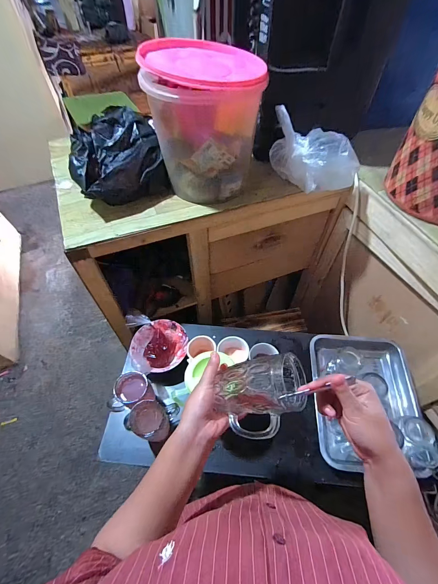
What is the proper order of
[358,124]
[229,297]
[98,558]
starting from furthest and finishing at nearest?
[229,297] > [358,124] > [98,558]

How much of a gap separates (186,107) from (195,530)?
2.253 ft

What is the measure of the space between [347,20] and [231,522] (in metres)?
0.913

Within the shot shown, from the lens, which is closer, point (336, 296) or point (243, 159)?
point (243, 159)

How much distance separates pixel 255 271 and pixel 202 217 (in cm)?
38.9

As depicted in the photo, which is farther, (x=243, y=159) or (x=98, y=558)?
(x=243, y=159)

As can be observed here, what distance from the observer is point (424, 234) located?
2.151 ft

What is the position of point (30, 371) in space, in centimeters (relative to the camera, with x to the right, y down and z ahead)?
(-110.4, 48.3, 158.9)

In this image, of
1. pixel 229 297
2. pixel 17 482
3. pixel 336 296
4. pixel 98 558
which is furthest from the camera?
pixel 17 482

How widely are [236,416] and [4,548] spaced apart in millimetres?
1577

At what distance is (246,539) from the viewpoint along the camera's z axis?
0.745ft

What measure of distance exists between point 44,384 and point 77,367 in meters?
0.191

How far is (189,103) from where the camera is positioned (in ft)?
1.913

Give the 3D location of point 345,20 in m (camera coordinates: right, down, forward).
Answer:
(0.266, -0.556, 0.627)

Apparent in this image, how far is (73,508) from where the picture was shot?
1207 mm

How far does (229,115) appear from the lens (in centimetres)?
59.7

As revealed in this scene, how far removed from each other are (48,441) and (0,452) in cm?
22.4

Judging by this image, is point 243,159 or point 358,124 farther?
point 358,124

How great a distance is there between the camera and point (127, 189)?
691 millimetres

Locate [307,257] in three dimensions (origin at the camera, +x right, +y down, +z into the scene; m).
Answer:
(0.337, -0.121, 1.035)

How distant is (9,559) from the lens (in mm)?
1095

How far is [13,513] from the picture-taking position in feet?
3.881

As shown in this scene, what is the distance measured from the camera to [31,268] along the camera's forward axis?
2.169 m
